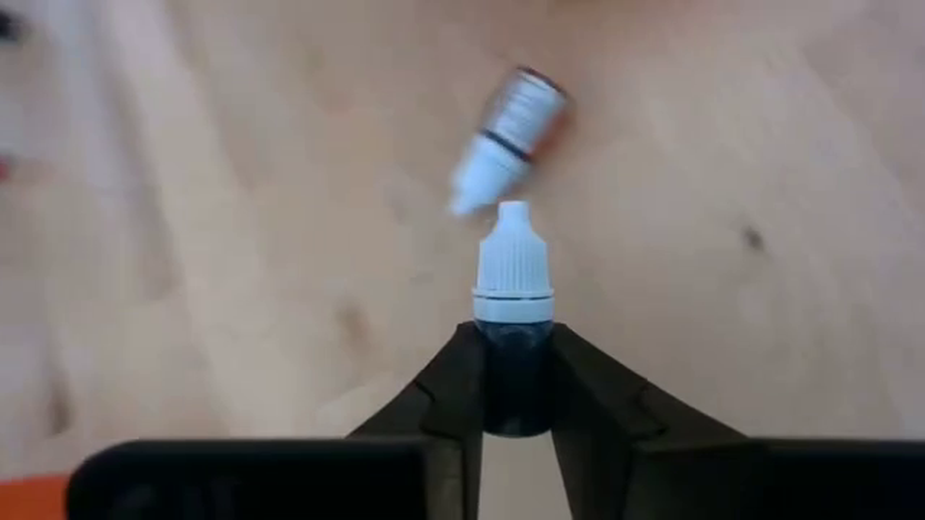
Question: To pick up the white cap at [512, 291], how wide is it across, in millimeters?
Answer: 14 mm.

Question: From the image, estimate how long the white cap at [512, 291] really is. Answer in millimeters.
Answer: 26 mm.

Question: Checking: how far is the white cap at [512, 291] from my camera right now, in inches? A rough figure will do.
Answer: 4 in.

